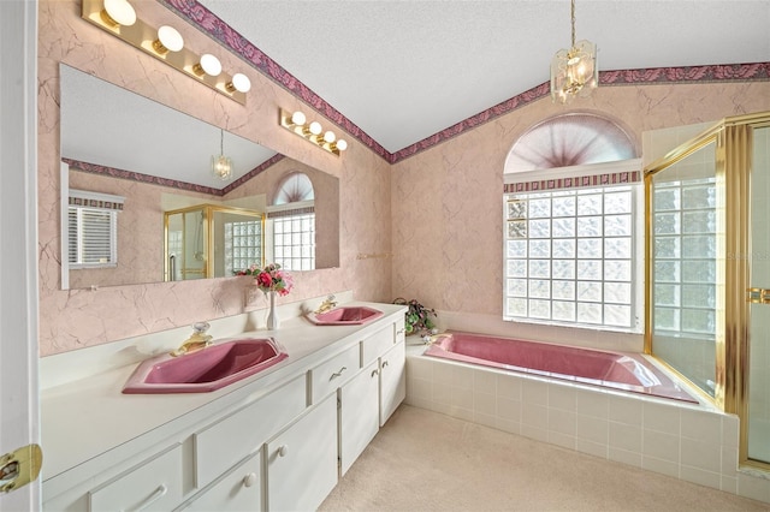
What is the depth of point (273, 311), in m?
1.720
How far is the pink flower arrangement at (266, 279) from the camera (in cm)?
171.8
